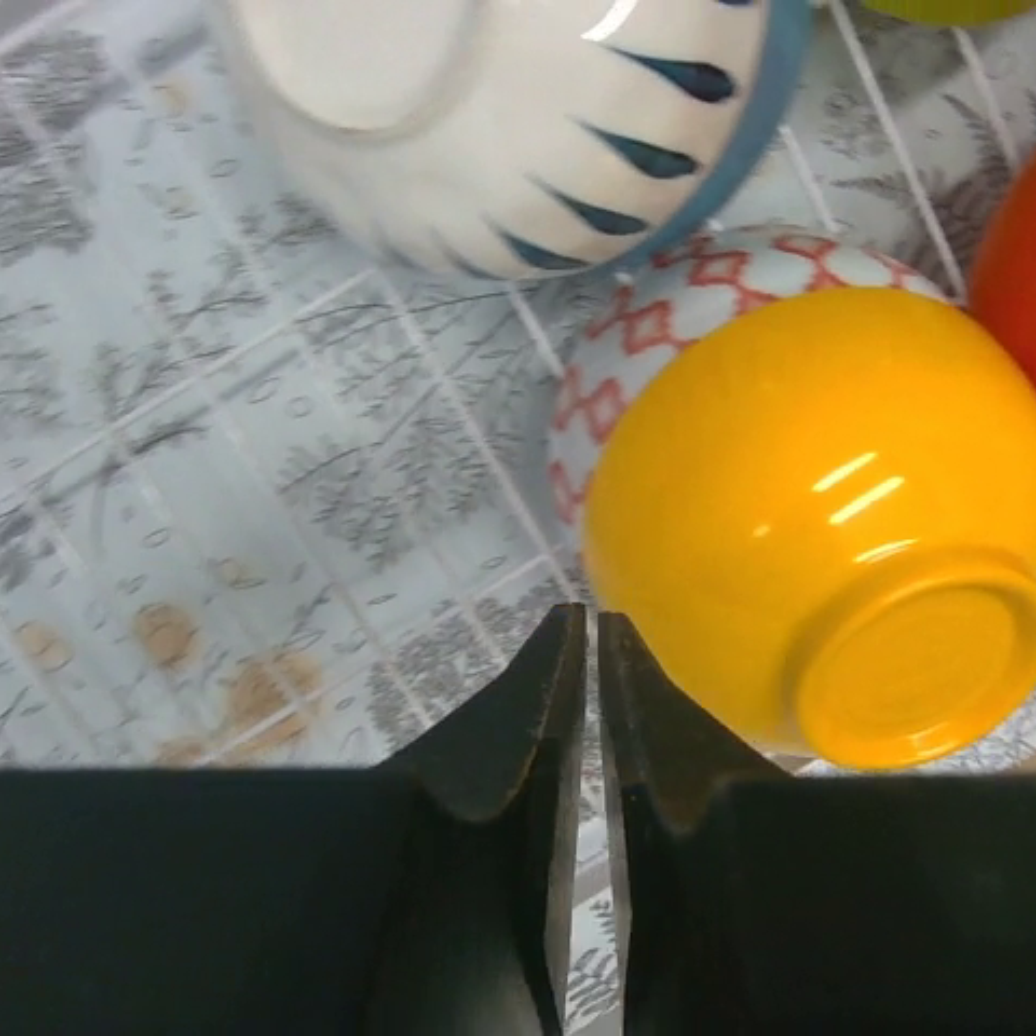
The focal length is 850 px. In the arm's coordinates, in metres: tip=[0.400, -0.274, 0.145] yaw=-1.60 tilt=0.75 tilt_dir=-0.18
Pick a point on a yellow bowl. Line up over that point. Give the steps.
Yellow bowl: pixel (834, 497)
Where the gripper would land: (540, 530)
Error right in the image ≈ 0.044 m
Error up in the image ≈ 0.022 m
Image right, in the arm's axes = (cos(yaw), sin(yaw)) = (cos(-1.60), sin(-1.60)) = (-0.029, -1.000)
Image up, in the arm's axes = (-sin(yaw), cos(yaw)) = (1.000, -0.029)
Move = error right × image right + error up × image up = 0.044 × (-0.029, -1.000) + 0.022 × (1.000, -0.029) = (0.021, -0.045) m
Target = tip + move = (0.400, -0.274) + (0.021, -0.045) = (0.421, -0.319) m
Distance to move = √(0.021² + (-0.045)²) = 0.050 m
Lined up before moving (within 0.02 m)? 0.050 ≥ 0.02, so no
